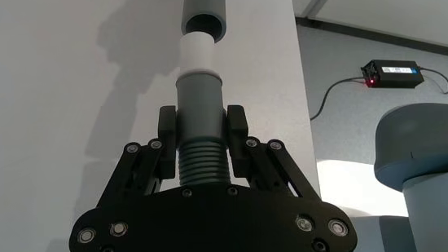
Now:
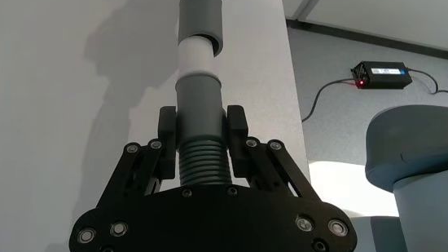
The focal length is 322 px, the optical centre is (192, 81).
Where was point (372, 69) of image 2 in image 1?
[383, 68]
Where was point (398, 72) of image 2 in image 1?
[410, 71]
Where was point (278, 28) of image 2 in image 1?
[287, 24]
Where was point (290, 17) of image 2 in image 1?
[300, 15]
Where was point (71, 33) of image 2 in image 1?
[80, 29]
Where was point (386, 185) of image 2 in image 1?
[395, 184]
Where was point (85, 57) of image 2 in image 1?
[95, 52]
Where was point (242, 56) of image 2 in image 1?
[250, 53]
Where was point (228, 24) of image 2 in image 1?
[236, 20]
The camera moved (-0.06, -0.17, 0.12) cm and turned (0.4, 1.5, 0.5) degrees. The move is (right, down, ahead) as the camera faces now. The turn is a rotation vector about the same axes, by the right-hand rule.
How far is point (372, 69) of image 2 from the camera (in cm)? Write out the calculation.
In image 1: (383, 68)
Lens distortion: small
Without the rotation = (383, 68) rotated by (-0.4, -1.5, -0.5) degrees = (372, 69)
Shift in x = 372 − 372 = 0 px, too small to triangulate
Estimated depth ≈ 176.5 cm
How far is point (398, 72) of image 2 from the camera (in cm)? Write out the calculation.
In image 1: (410, 71)
Lens distortion: small
Without the rotation = (410, 71) rotated by (-0.4, -1.5, -0.5) degrees = (398, 72)
Shift in x = 398 − 398 = 0 px, too small to triangulate
Estimated depth ≈ 182.2 cm
